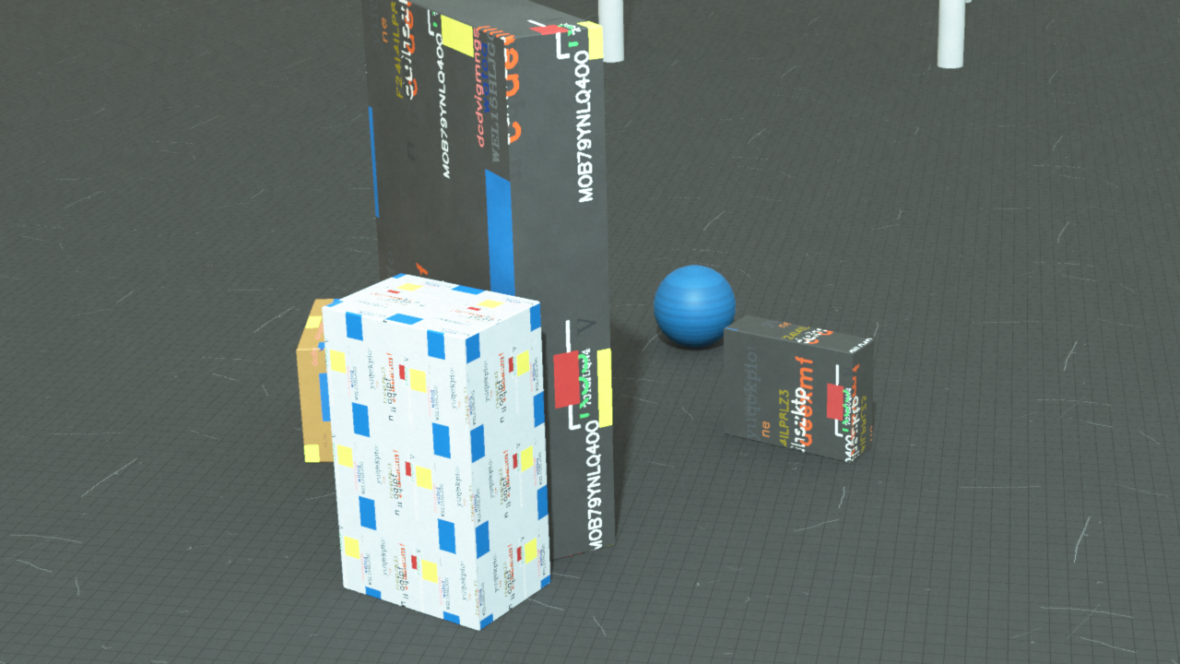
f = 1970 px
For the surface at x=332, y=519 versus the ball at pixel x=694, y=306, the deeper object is the ball at pixel x=694, y=306.
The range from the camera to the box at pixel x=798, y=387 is 1.179 metres.
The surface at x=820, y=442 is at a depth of 1.182 metres.
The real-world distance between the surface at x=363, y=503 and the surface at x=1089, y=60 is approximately 1.402 metres.
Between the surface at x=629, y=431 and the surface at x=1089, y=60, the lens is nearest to the surface at x=629, y=431.
